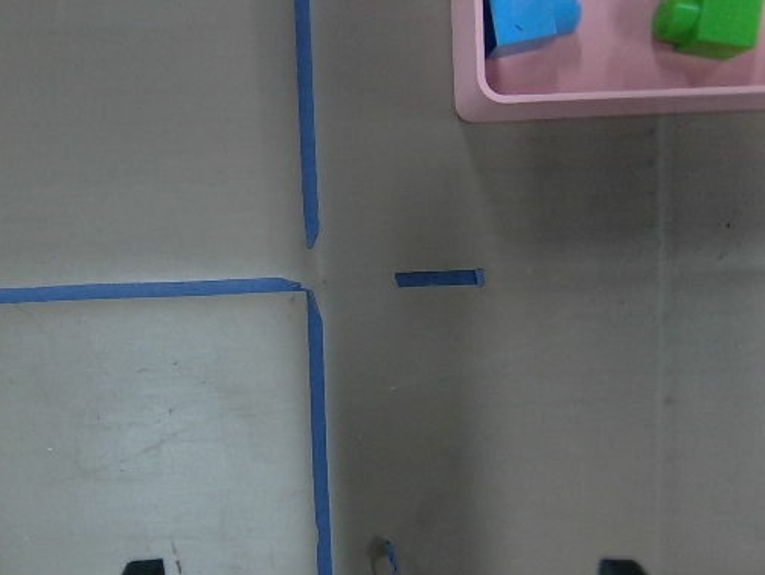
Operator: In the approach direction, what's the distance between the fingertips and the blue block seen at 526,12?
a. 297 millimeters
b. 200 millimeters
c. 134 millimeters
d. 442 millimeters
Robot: a
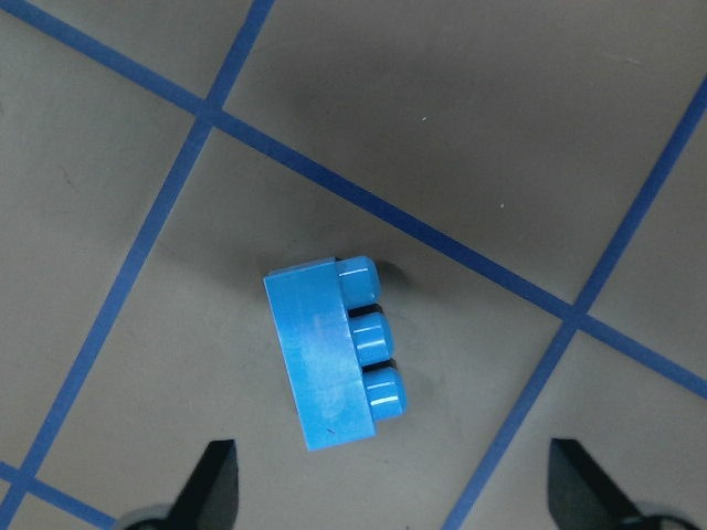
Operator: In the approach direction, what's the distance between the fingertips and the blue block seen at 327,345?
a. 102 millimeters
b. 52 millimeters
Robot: a
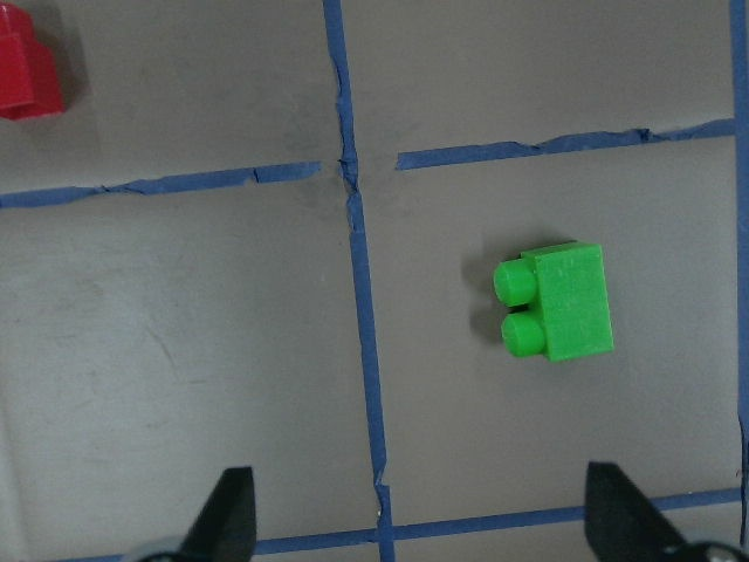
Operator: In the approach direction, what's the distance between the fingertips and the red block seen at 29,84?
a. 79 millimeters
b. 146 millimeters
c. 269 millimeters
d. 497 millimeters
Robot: b
